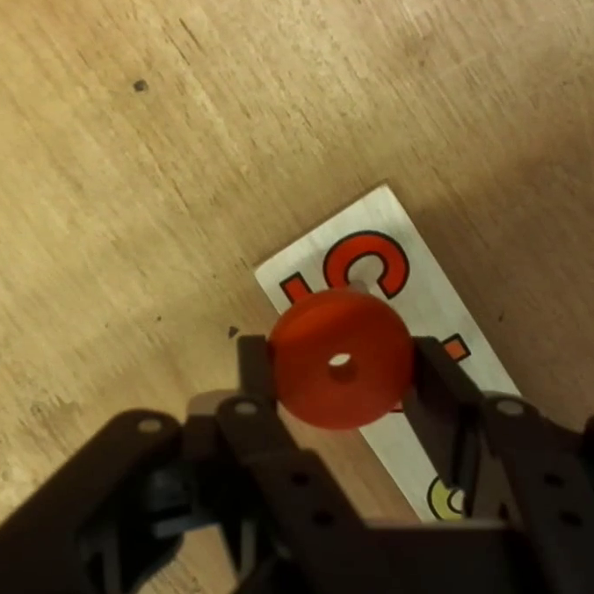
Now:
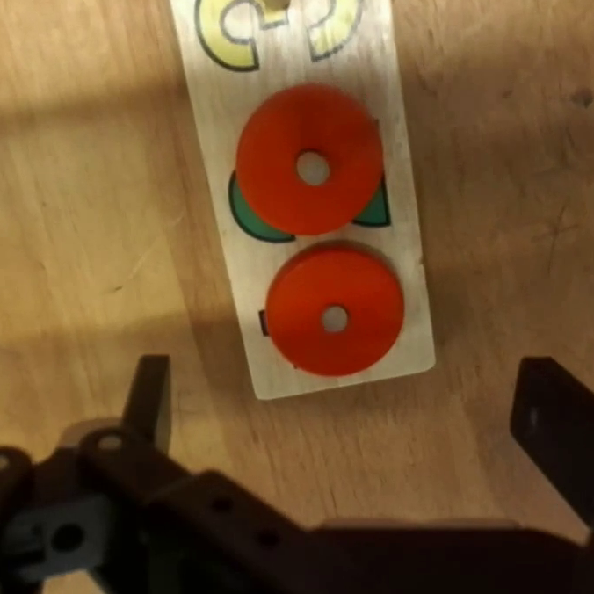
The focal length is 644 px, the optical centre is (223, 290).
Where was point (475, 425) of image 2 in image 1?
out of view
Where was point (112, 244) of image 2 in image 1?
out of view
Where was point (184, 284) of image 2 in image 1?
out of view
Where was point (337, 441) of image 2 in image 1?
out of view
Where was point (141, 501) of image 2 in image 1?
on the gripper
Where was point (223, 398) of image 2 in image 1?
out of view
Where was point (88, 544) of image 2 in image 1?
on the gripper
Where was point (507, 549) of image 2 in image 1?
on the gripper
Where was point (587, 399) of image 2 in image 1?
on the gripper
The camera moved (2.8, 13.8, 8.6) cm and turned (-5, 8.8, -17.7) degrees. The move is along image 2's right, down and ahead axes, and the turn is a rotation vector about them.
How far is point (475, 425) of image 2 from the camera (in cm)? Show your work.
Same point in image 1: out of view, so can't triangulate
Depth ≈ 20.4 cm
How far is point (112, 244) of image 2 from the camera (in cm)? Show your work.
Same point in image 1: out of view, so can't triangulate
Depth ≈ 19.1 cm
